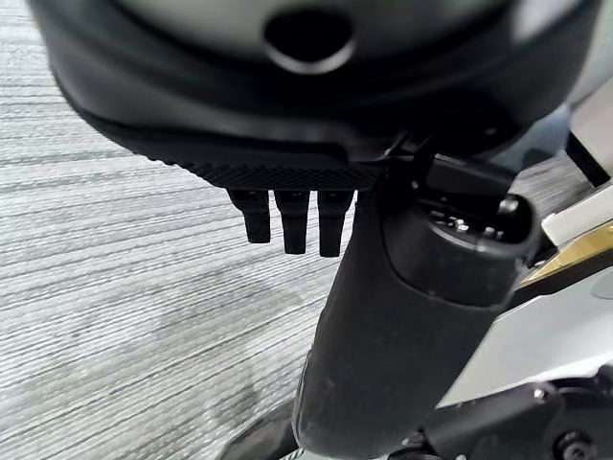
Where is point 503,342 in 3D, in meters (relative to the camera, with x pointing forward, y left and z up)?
(0.129, -0.081, -0.045)

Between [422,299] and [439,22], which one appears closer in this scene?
[439,22]

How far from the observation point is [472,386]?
120 mm

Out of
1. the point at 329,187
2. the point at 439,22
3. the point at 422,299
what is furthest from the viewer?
the point at 329,187

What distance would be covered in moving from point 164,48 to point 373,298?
6.1 centimetres

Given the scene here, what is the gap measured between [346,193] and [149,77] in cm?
6.4

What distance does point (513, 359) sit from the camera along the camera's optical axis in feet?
0.394

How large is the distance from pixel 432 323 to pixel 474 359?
80 millimetres

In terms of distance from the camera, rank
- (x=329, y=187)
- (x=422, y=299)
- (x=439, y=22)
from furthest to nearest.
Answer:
(x=329, y=187), (x=422, y=299), (x=439, y=22)

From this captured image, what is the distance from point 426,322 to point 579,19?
56 millimetres

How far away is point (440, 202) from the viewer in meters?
0.061

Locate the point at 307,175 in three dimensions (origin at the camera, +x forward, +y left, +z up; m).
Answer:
(0.077, 0.003, 0.018)

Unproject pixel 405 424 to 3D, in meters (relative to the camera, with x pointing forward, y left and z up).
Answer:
(0.090, -0.026, -0.056)

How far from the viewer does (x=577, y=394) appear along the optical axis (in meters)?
0.107

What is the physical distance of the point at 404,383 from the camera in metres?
0.078

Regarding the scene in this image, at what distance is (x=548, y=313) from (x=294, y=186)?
0.130 metres

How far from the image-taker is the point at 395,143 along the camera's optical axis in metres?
0.060

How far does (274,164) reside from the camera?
0.069 metres

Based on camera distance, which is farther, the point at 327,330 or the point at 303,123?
the point at 327,330

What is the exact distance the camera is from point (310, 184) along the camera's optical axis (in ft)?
0.271

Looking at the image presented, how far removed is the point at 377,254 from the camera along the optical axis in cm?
6.5

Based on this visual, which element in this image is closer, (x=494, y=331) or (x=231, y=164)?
(x=231, y=164)
